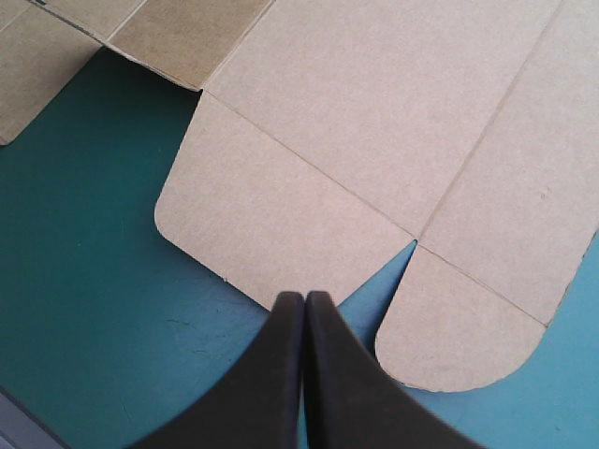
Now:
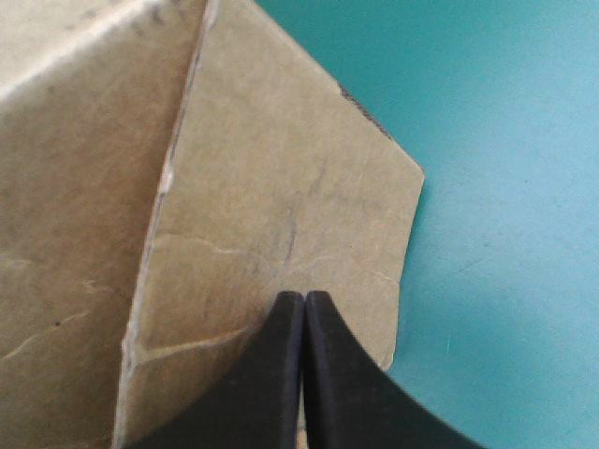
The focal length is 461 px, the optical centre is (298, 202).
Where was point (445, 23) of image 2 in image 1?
out of view
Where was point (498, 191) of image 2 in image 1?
out of view
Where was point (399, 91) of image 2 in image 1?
out of view
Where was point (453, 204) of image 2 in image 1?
out of view
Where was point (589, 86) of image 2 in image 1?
out of view
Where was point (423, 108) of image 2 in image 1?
out of view
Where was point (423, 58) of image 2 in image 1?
out of view
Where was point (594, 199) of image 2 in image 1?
out of view
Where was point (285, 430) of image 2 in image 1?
on the gripper
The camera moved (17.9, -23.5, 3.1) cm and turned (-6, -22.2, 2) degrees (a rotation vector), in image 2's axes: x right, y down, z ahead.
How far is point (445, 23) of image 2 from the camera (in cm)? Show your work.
In image 1: out of view, so can't triangulate
Estimated depth ≈ 27.5 cm
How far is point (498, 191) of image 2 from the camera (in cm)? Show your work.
In image 1: out of view, so can't triangulate
Estimated depth ≈ 24.9 cm
